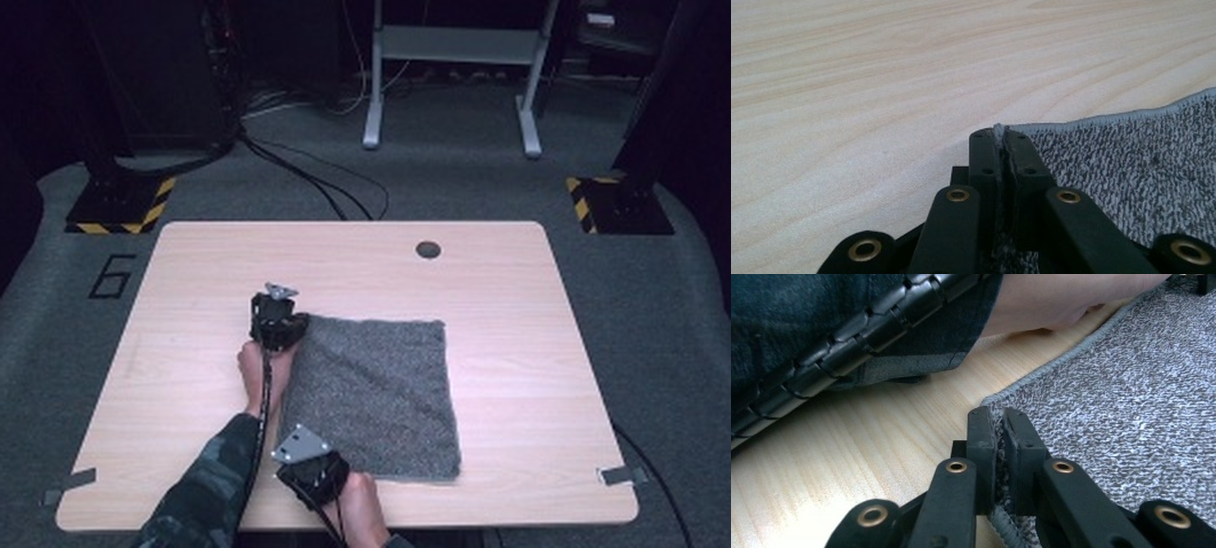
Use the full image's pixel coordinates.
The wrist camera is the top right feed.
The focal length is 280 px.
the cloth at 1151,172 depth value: 10.2 cm
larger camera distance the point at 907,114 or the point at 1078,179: The point at 907,114
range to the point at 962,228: 6.0 cm
